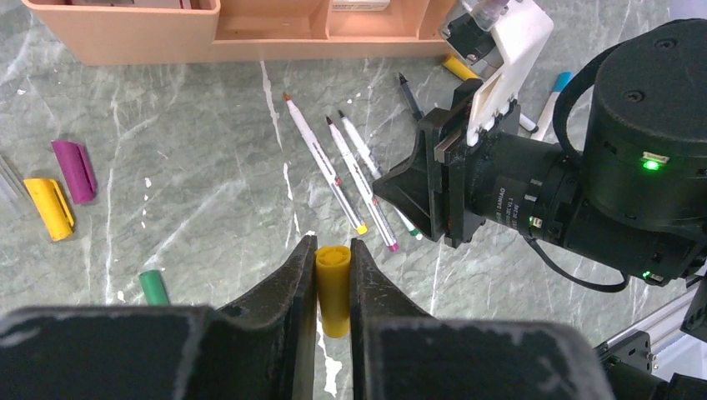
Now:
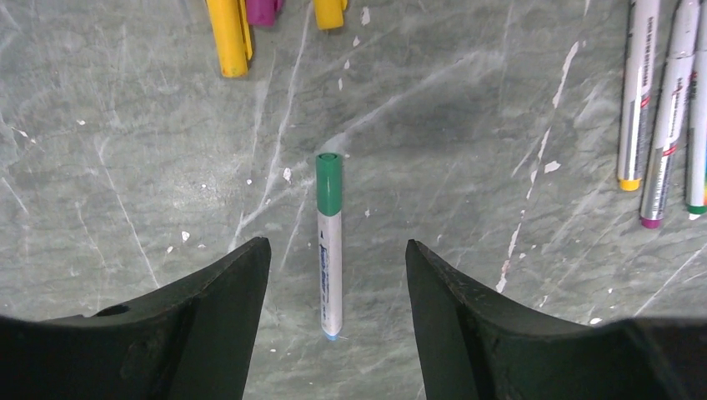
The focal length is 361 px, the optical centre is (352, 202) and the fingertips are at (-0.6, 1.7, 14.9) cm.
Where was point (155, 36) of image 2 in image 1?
out of view
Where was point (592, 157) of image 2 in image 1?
[332, 221]
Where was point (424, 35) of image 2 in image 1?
[189, 183]
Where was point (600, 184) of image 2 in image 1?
[348, 235]
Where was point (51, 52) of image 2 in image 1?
out of view
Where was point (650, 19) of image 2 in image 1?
[313, 143]
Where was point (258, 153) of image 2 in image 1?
[93, 287]
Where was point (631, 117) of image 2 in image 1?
[337, 192]
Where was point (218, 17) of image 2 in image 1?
[43, 206]
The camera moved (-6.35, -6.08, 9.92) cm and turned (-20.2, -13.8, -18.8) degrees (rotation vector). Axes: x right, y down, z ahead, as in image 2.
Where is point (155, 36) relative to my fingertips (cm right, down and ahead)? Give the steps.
In image 1: out of view, so can't triangulate
Estimated depth ≈ 15.0 cm
Right of the camera ≈ -8.3 cm
Down from the camera ≈ -7.0 cm
Offset = (right, down, depth) - fingertips = (-8.3, -7.0, 15.0) - (-0.6, 1.7, 14.9) = (-7.7, -8.7, 0.1) cm
Between the fingers? no
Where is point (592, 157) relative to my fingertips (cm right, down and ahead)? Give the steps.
In image 1: (332, 221)
Lens distortion: small
With the camera's turn undone = (332, 221) rotated by (20.2, 13.8, 18.8) degrees = (437, 98)
Disparity in x = 437 - 592 = -155 px
Pixels from centre = 437 - 352 = 85 px
Depth = (focal length × move right - pixels from centre × move ahead) / disparity = (361 × (-6.35) - 85 × 9.92) / (-155) = (-2292.35 - 843.2) / (-155) = -3135.55 / (-155) = 20.2 cm
Right of the camera ≈ 13.6 cm
Down from the camera ≈ -2.6 cm
Offset = (right, down, depth) - fingertips = (13.6, -2.6, 20.2) - (-0.6, 1.7, 14.9) = (14.2, -4.3, 5.3) cm
Between the fingers? no
